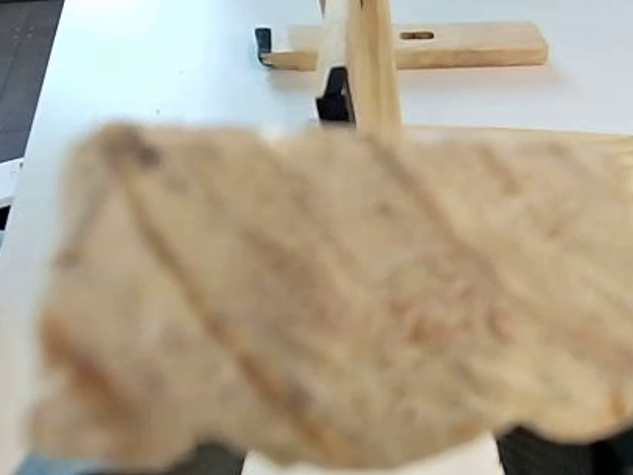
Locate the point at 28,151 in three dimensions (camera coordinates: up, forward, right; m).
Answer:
(0.057, 0.340, -0.193)

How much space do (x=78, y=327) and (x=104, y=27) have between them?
44.2 centimetres

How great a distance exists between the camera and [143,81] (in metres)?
0.39

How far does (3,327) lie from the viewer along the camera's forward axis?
26.4cm

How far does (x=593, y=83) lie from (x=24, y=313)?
43.8cm

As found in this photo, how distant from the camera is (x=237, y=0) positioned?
0.46 meters

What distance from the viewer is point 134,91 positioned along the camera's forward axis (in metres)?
0.38

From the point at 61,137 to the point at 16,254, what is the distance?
0.319ft

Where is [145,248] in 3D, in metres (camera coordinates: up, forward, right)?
(-0.001, 0.062, -0.021)

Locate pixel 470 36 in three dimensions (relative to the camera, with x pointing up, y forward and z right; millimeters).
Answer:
(166, 389, 128)

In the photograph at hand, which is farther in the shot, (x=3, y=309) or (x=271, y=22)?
(x=271, y=22)

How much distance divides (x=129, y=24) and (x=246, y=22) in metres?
0.10

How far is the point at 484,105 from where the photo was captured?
0.37 m

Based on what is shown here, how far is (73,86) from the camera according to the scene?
381 millimetres

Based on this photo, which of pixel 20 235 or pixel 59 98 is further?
pixel 59 98

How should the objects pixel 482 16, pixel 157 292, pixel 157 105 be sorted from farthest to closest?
pixel 482 16, pixel 157 105, pixel 157 292

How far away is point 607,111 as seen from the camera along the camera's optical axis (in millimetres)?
362

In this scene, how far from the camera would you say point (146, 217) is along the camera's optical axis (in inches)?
2.47

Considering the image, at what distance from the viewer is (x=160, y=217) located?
6.2 centimetres

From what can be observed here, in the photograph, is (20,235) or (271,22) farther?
(271,22)

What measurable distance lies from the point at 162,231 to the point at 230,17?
1.397 feet

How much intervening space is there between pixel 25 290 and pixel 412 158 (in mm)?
279

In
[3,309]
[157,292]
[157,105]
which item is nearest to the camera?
[157,292]
